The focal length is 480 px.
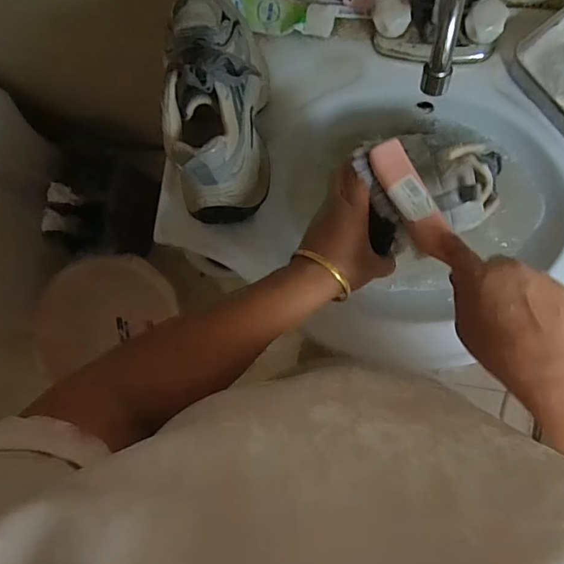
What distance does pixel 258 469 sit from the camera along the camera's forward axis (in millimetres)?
190

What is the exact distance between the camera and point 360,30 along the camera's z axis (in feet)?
1.895

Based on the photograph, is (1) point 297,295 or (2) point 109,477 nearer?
(2) point 109,477

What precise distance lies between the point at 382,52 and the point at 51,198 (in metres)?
0.853

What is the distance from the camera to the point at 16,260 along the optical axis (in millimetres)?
1077

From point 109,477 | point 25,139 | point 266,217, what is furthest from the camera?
point 25,139

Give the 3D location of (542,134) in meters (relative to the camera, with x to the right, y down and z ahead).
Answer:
(0.295, -0.166, 0.532)

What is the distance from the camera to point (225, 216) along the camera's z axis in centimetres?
56.1

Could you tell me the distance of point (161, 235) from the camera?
0.584m

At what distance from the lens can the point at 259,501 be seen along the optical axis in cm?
17.6

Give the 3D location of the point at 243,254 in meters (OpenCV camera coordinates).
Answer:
(-0.045, -0.032, 0.566)

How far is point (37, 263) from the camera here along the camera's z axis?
1.124m

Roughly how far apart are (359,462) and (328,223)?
268 mm

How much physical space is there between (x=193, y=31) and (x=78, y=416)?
1.341 feet

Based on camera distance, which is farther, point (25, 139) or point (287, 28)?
point (25, 139)

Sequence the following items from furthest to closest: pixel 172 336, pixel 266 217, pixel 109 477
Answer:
pixel 266 217 > pixel 172 336 > pixel 109 477

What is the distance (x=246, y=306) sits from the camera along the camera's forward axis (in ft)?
1.203

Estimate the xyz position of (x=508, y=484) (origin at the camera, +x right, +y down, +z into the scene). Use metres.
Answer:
(0.096, 0.086, 0.194)

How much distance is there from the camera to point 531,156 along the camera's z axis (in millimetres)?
549

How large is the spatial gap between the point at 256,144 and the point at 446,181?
0.732 feet

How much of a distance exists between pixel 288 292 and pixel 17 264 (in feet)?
2.983

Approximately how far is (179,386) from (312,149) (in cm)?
38.1

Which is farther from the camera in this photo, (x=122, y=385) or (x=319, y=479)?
(x=122, y=385)
